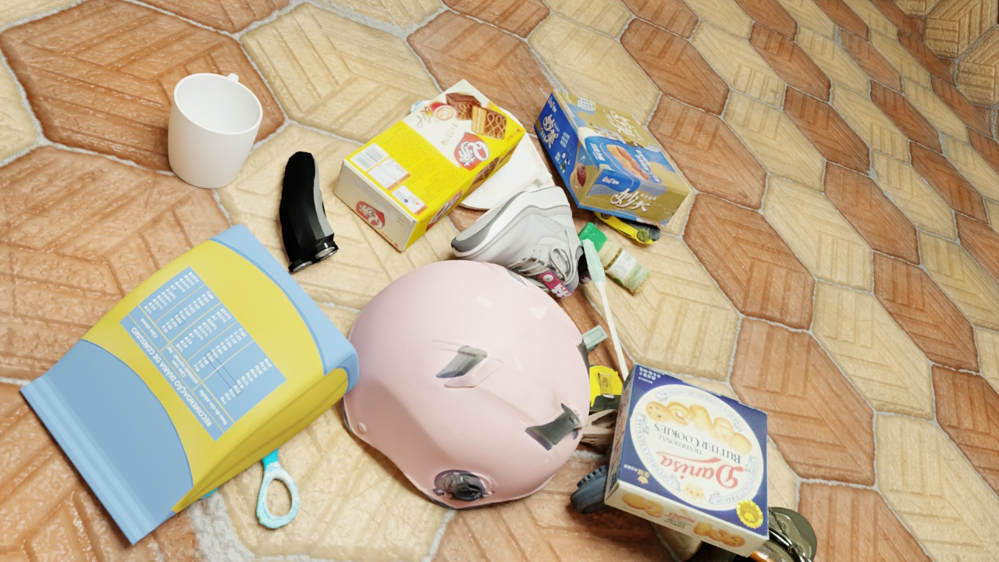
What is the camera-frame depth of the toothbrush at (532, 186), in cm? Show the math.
Opposite edges: (491, 207), (554, 181)
Actual span across the line of sight ~ 8.7 cm
Span in the image = sqrt((554 - 491)**2 + (207 - 181)**2) = 68 px
Focal length ~ 720 px
Depth = focal length * actual span / span in the image = 720 * 8.7 / 68 = 92.1 cm
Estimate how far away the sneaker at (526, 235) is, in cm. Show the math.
Opposite edges: (451, 244), (581, 244)
Actual span across the line of sight ~ 15.1 cm
Span in the image = 581 - 451 = 130 px
Depth = focal length * actual span / span in the image = 720 * 15.1 / 130 = 83.6 cm
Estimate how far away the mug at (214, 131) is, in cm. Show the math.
Opposite edges: (214, 73), (214, 188)
Actual span across the line of sight ~ 11.7 cm
Span in the image = 188 - 73 = 115 px
Depth = focal length * actual span / span in the image = 720 * 11.7 / 115 = 73.3 cm
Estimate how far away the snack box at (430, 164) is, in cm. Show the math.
Opposite edges: (359, 216), (493, 102)
Actual span across the line of sight ~ 20.9 cm
Span in the image = sqrt((493 - 359)**2 + (216 - 102)**2) = 176 px
Depth = focal length * actual span / span in the image = 720 * 20.9 / 176 = 85.5 cm
